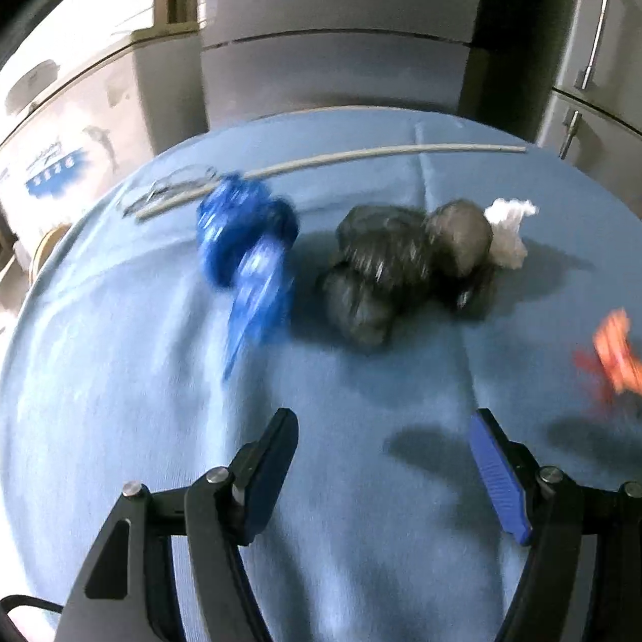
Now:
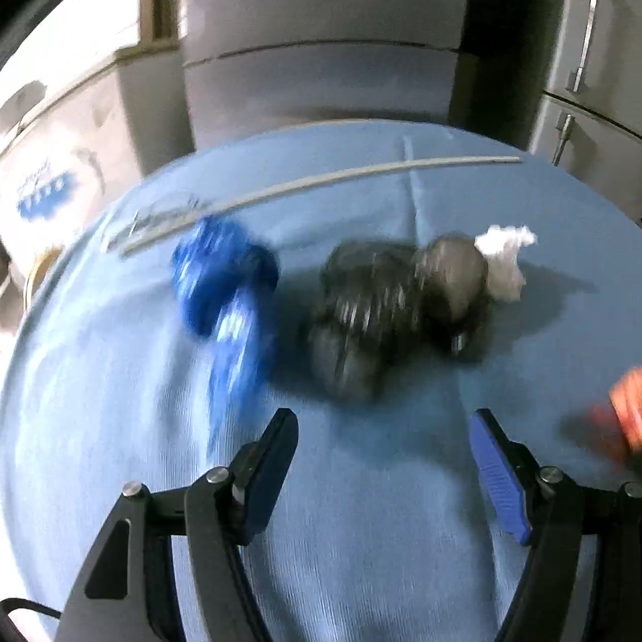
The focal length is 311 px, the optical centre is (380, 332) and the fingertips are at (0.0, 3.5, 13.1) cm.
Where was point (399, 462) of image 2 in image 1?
[407, 406]
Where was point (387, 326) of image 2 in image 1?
[399, 278]
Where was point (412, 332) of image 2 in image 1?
[421, 282]
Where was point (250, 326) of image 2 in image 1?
[273, 266]
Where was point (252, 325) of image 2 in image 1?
[274, 265]
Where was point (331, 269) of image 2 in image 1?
[346, 229]
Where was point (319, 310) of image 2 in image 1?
[336, 260]
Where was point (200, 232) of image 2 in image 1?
[225, 189]
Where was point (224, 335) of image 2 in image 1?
[247, 273]
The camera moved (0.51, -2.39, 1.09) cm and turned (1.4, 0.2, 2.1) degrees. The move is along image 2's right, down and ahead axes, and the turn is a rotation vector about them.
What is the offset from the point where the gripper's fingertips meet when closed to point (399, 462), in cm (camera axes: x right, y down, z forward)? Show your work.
In image 1: (407, 406)
Lens distortion: too large to triangulate
Estimated depth ≈ 14.7 cm
Right of the camera ≈ 0.9 cm
Down from the camera ≈ 6.5 cm
From the fingertips = (right, down, depth) − fingertips = (0.9, 6.5, 14.7) − (0.0, 3.5, 13.1) = (0.9, 3.0, 1.6) cm
Between the fingers? no
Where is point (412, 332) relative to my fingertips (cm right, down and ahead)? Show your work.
In image 1: (421, 282)
Lens distortion: small
Corrected for the turn = (421, 282) rotated by (-1.4, -0.2, -2.1) degrees = (418, 288)
Shift in y = 288 − 332 = -44 px
Pixels from centre = 288 − 332 = -44 px
Depth = (focal length × move down − pixels from centre × move ahead) / shift = (311 × (-2.39) − (-44) × 1.09) / (-44) = (-743.29 − (-47.96)) / (-44) = -695.33 / (-44) = 15.8 cm
Right of the camera = (x − centre x) × depth / focal length = (412 − 380) × 15.8 / 311 = 1.6 cm
Down from the camera = (y − centre y) × depth / focal length = (332 − 332) × 15.8 / 311 = 0.0 cm
From the fingertips = (right, down, depth) − fingertips = (1.6, 0.0, 15.8) − (0.0, 3.5, 13.1) = (1.6, -3.5, 2.7) cm
Between the fingers? no
